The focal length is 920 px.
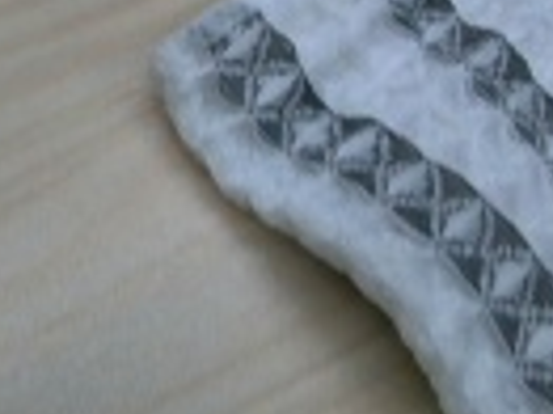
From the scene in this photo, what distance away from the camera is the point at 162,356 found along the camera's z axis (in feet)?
0.46

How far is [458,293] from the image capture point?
0.15m

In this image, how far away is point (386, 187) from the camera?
15.5cm

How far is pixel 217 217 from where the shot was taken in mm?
152

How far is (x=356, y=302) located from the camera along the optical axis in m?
0.15

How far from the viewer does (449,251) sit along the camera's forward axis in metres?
0.15

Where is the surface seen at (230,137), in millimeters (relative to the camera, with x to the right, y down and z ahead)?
(-8, -12, 156)

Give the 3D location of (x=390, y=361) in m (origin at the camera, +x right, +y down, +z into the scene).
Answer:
(0.017, 0.024, 0.148)

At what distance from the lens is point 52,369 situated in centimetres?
13.6

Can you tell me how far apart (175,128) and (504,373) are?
6.5cm

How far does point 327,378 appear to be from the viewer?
14.5 centimetres

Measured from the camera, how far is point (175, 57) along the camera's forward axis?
0.16 m

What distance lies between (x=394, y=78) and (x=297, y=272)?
0.04 meters

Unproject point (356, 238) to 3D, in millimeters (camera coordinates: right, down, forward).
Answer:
(12, 5, 149)

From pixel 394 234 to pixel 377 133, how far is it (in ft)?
0.07
